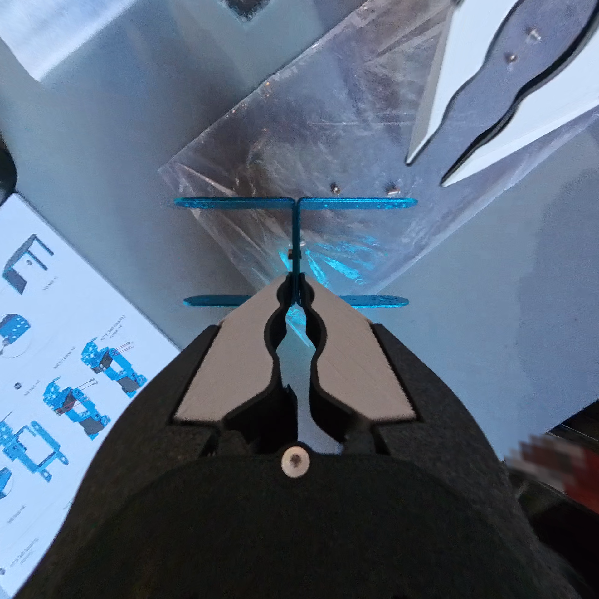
From the viewpoint of this photo, the spot at pixel [369, 139] is 18 cm away.
From the viewpoint of this photo, the spot at pixel [111, 142] is 19 cm away.
From the viewpoint of this photo, the spot at pixel [189, 560] is 4 cm away.
From the viewpoint of this photo, the spot at pixel [420, 372] is 8 cm away.
From the viewpoint of this photo, the spot at pixel [90, 30] is 20 cm away.
